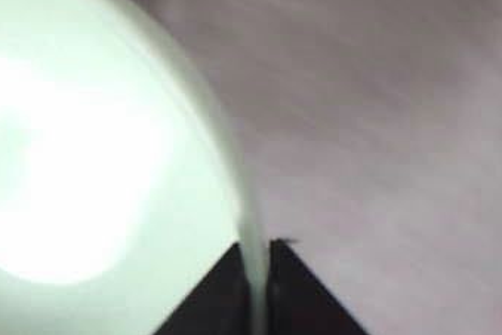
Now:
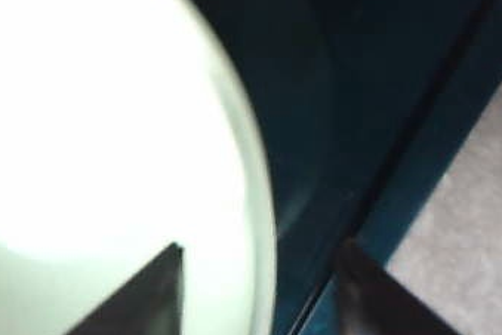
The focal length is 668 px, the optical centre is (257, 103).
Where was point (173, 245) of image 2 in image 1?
on the gripper
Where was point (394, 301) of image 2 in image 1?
on the gripper
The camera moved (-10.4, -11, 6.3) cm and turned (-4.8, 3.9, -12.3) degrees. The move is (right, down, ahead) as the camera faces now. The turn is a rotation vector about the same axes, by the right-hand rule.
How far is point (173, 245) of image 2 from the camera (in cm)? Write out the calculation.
Same point in image 1: it moves with the camera, so can't triangulate
Depth ≈ 12.6 cm
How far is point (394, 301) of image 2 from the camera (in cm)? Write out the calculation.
Same point in image 1: it moves with the camera, so can't triangulate
Depth ≈ 9.9 cm
